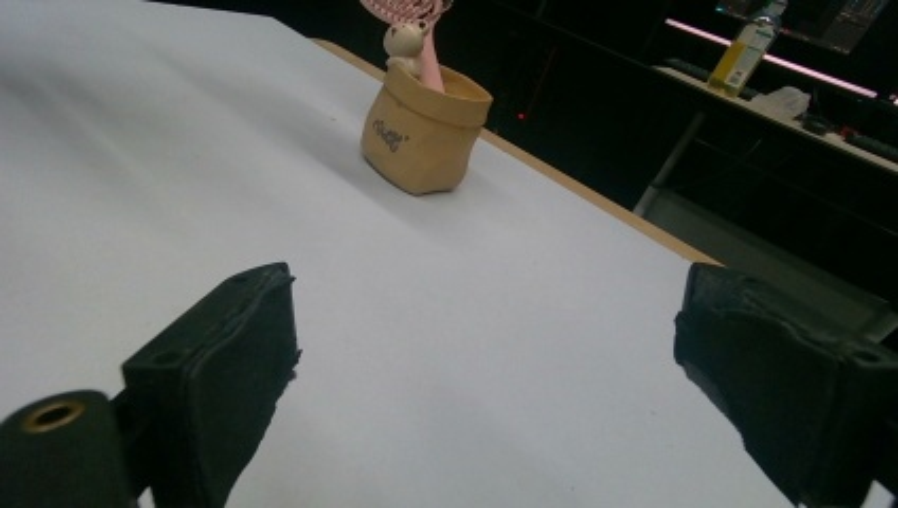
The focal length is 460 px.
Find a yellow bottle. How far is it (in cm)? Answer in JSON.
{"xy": [744, 56], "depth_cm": 109.7}
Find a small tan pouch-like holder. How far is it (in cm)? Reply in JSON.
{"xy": [422, 121], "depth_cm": 30.5}
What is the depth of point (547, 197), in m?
0.41
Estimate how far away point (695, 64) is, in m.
1.38
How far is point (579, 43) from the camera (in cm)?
109.9
